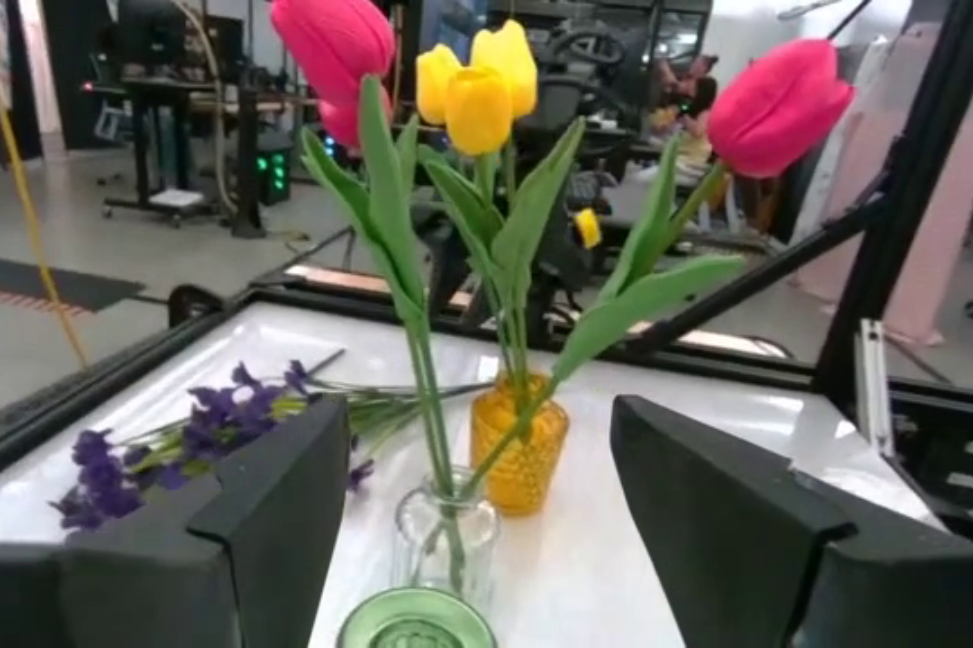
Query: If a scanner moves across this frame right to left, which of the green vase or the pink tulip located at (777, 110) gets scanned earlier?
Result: The pink tulip.
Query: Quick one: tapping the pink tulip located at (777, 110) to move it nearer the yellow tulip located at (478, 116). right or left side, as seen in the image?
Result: Right.
